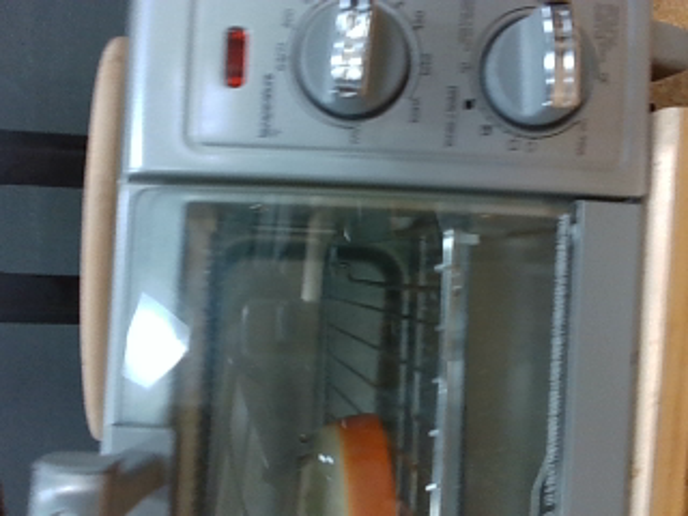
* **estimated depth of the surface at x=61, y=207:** 41.4cm.
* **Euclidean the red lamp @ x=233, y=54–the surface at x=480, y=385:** 14.7cm.
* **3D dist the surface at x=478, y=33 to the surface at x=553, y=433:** 13.7cm.
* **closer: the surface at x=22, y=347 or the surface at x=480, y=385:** The surface at x=480, y=385.
